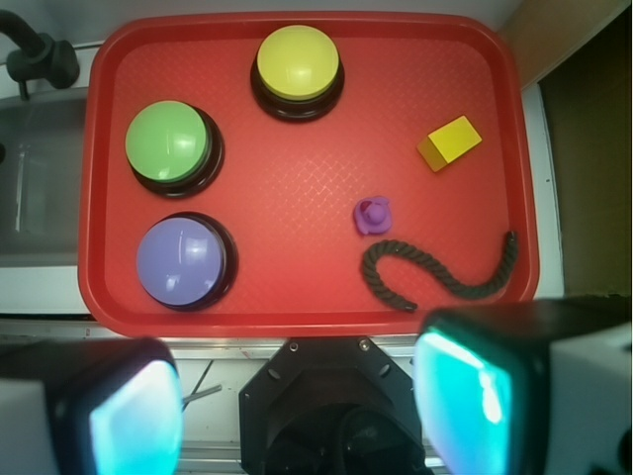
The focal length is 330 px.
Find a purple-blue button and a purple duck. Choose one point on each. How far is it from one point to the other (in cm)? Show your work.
Purple-blue button: at (183, 261), depth ≈ 25.2 cm
Purple duck: at (375, 214), depth ≈ 28.0 cm
Gap across the image ≈ 16.0 cm
Depth gap = 28.0 − 25.2 = 2.8 cm
Total distance = √(gap across the image² + depth gap²) = √(16.0² + 2.8²) = 16.2 cm
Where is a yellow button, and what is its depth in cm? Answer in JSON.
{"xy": [298, 61], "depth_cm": 27.6}
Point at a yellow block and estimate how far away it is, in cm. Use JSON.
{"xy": [450, 142], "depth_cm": 28.8}
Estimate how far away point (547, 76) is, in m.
0.310
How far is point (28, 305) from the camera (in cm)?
29.8
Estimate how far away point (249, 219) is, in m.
0.295
